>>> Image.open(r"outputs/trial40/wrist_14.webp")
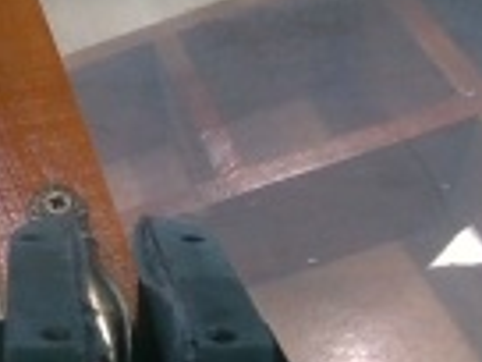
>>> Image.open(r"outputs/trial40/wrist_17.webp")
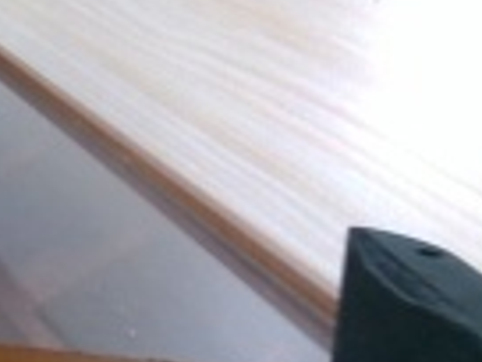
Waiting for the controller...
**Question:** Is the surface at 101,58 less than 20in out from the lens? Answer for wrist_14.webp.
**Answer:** Yep.

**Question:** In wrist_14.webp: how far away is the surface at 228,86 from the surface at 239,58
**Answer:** 0.4in.

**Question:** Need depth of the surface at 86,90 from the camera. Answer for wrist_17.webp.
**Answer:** 16.1in.

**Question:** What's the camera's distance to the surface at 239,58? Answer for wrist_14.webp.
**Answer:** 7.9in.

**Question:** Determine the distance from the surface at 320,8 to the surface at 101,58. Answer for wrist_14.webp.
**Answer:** 2.4in.

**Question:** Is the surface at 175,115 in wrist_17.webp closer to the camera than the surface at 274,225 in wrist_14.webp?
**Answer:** Nope.

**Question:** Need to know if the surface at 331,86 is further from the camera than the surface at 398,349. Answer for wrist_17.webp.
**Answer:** Yep.

